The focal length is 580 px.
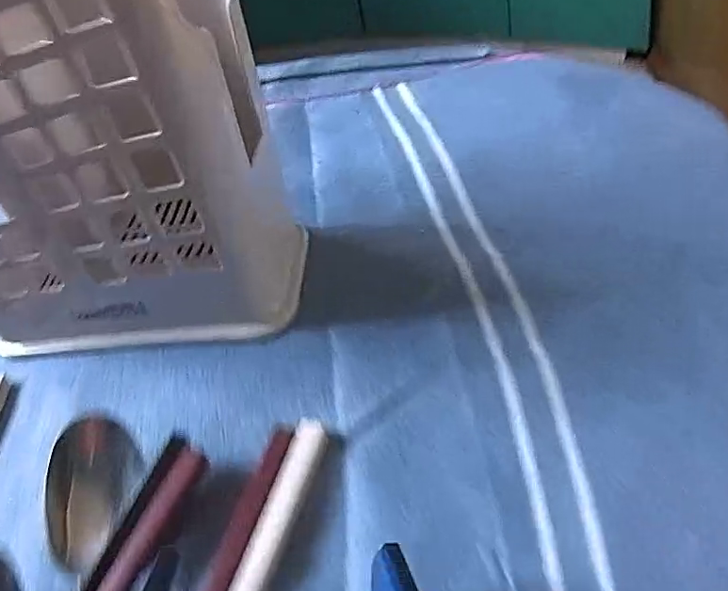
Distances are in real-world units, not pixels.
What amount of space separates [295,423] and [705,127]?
0.891ft

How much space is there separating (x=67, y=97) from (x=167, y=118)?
27mm

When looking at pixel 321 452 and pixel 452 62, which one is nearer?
pixel 321 452

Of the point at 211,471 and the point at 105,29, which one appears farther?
the point at 211,471

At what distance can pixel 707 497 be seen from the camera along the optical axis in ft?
0.460

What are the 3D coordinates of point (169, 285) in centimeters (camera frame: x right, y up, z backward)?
(-6.3, 0.4, -18.4)

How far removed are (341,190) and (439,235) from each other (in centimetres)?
5.3

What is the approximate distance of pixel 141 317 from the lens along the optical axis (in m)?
0.197

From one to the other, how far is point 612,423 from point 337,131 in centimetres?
19.6

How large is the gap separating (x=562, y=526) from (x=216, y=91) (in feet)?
0.479

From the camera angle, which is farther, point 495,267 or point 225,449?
point 495,267

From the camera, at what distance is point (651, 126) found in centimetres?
27.0

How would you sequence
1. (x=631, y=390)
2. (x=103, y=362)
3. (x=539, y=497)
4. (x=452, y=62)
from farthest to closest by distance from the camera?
(x=452, y=62), (x=103, y=362), (x=631, y=390), (x=539, y=497)

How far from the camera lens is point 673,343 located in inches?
7.06

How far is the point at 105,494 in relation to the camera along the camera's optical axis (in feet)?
0.484

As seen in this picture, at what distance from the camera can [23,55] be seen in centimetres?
11.9

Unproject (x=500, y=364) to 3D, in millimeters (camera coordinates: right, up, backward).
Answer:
(43, -21, -181)

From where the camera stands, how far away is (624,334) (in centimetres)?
18.4

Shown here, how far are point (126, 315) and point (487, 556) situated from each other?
0.145 metres

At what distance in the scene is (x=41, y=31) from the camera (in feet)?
0.379

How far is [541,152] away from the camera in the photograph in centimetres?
25.8

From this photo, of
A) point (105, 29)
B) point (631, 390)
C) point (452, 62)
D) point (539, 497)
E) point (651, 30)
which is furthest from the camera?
point (651, 30)

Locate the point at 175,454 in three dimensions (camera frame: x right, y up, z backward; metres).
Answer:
(-0.054, -0.045, -0.156)
